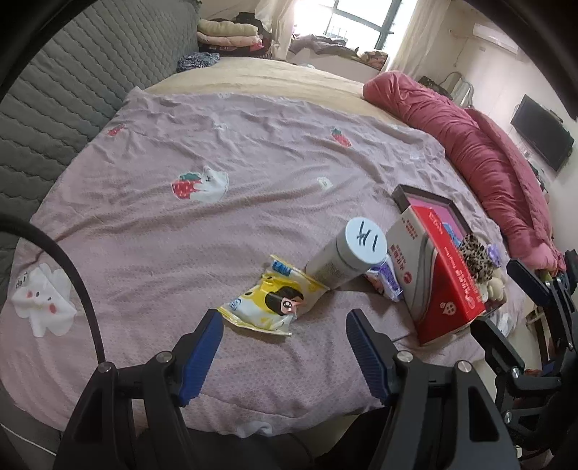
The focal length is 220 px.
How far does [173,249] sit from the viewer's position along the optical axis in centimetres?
24.3

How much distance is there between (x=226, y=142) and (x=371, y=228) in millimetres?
349

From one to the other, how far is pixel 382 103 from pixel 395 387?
1.316 meters

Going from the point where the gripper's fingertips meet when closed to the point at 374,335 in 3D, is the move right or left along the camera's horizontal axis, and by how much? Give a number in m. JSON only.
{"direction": "right", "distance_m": 0.041}

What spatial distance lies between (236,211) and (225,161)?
0.139 metres

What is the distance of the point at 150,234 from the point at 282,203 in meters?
0.195

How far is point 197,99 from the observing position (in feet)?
1.600

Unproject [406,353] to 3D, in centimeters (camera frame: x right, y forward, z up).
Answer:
(5.0, 7.5, -4.1)

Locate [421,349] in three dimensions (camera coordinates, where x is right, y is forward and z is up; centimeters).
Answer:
(18.7, 24.5, -13.4)

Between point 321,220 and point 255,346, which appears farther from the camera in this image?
point 321,220

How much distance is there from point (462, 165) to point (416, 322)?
917mm

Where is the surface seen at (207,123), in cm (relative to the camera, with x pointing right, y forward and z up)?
(-18.3, 43.1, 29.9)

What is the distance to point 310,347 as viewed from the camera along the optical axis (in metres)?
0.221

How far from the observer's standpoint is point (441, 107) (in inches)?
30.02

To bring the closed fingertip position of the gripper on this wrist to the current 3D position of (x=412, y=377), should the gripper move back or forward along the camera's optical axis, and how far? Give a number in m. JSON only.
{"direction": "back", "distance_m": 0.069}

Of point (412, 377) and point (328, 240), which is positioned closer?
point (412, 377)

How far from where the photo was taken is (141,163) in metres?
0.316

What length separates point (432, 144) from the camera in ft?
2.249

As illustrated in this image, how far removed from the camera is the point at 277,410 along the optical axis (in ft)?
0.600

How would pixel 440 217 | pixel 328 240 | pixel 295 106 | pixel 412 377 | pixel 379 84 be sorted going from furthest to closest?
pixel 379 84, pixel 295 106, pixel 440 217, pixel 328 240, pixel 412 377

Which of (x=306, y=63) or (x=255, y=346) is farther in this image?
(x=306, y=63)

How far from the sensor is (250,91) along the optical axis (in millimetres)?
633

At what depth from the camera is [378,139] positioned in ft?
1.938

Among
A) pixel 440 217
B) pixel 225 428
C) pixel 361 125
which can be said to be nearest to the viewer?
pixel 225 428

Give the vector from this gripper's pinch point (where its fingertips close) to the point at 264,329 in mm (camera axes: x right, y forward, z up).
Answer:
(-21, 79, -42)

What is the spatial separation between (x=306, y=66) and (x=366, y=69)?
3.166 ft

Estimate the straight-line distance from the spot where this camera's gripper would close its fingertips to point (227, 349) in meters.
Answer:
0.110
